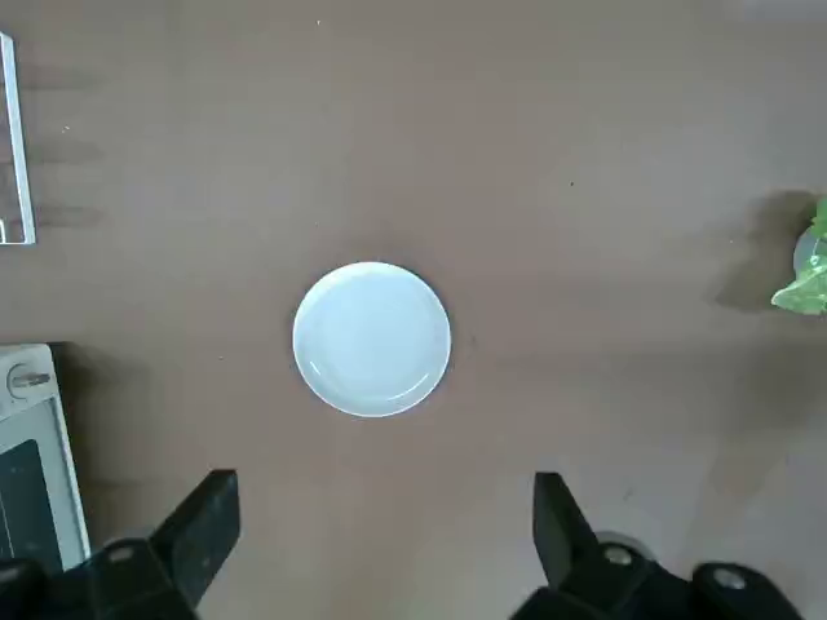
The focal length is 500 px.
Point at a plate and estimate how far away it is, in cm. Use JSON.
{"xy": [371, 328], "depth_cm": 59.4}
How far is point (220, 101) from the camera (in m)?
0.563
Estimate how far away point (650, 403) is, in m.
0.622
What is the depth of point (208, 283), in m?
0.596
